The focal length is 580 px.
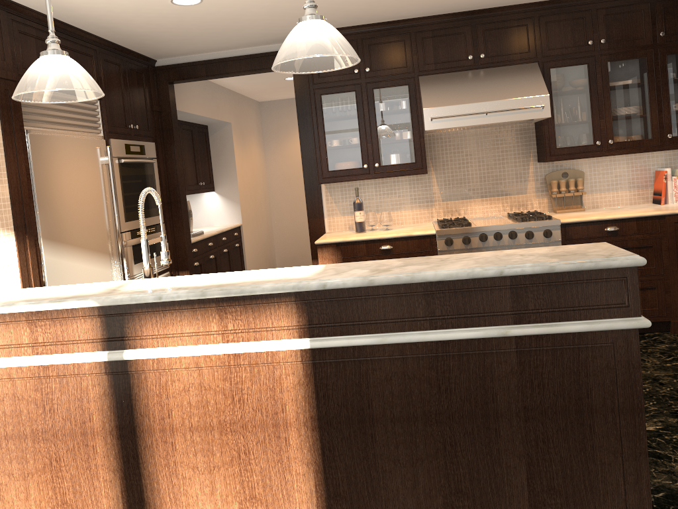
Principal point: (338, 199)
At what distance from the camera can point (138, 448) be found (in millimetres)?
1958

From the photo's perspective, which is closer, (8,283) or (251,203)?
(8,283)

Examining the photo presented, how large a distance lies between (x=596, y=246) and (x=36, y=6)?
3364 mm

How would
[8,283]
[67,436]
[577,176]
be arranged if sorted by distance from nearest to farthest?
[67,436]
[8,283]
[577,176]

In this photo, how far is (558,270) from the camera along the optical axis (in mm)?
1734

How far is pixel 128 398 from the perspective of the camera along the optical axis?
1953 millimetres

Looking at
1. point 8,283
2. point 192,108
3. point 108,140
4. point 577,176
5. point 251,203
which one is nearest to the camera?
point 8,283

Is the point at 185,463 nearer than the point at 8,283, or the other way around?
the point at 185,463

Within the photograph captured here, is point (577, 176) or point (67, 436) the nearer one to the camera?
point (67, 436)

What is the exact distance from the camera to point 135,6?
3.69 meters

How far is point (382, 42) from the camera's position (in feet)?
15.5

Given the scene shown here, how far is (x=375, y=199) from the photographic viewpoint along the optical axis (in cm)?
512

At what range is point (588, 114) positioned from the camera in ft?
15.0

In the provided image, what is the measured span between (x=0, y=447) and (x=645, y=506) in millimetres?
2111

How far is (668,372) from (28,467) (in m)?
3.47

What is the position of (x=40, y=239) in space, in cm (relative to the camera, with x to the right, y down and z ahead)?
(-176, 24, 346)

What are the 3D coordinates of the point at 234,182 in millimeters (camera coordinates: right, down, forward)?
(-1312, -208, 7310)

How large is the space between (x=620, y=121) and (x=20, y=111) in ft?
13.8

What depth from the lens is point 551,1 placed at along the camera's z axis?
14.9 ft

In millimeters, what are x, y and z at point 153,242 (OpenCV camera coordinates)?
(-779, 180, 2451)

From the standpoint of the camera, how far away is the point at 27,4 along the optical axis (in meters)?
3.46

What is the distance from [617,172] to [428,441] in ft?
12.4

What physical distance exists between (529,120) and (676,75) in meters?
1.12
